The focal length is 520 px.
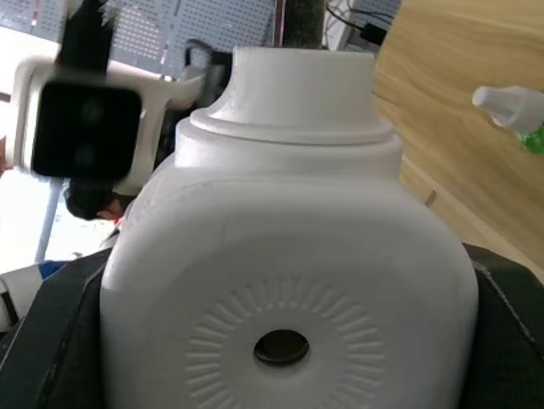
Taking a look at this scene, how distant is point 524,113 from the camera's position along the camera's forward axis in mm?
345

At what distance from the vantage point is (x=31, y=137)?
0.189 meters

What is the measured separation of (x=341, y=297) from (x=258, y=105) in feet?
0.097

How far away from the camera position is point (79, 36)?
0.193 m

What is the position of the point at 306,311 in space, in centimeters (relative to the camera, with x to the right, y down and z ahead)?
(0.5, 1.5, 7.5)

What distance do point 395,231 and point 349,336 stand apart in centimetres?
1.7

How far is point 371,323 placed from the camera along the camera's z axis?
0.249 feet

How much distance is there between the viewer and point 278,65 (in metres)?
0.073

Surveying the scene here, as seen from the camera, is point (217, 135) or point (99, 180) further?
point (99, 180)

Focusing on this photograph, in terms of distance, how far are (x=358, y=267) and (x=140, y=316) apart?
3.1cm

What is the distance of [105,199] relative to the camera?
214 millimetres

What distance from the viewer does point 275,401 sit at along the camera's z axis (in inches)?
3.17

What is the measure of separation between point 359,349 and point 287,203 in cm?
2.5

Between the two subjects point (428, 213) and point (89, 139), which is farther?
point (89, 139)

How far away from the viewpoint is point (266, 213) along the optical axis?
69 mm

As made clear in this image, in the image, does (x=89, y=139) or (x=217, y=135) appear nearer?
(x=217, y=135)

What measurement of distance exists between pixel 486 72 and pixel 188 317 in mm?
470

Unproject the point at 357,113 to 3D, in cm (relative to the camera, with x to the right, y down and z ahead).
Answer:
(1.2, -1.3, 7.6)

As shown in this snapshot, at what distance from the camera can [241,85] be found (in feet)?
0.253

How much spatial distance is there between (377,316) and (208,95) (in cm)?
14.8

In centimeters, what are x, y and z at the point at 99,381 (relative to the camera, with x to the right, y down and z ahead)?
(-2.6, 2.7, 7.6)
